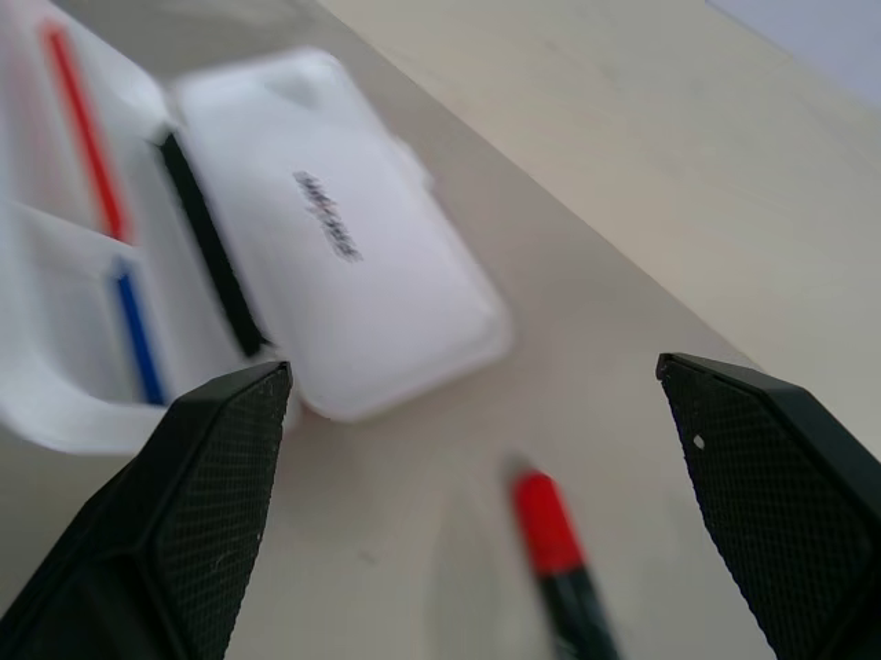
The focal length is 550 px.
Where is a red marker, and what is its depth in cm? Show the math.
Position in the image: (582, 633)
Endpoints: (538, 577), (585, 561)
Span in pixels = √((585 - 538)² + (577 - 561)²) = 50 px
Actual span ≈ 1.8 cm
Depth = focal length · actual span / span in pixels = 550 · 1.8 / 50 = 19.8 cm
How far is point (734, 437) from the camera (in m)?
0.077
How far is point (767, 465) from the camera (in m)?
0.070
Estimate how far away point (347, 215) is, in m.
0.258
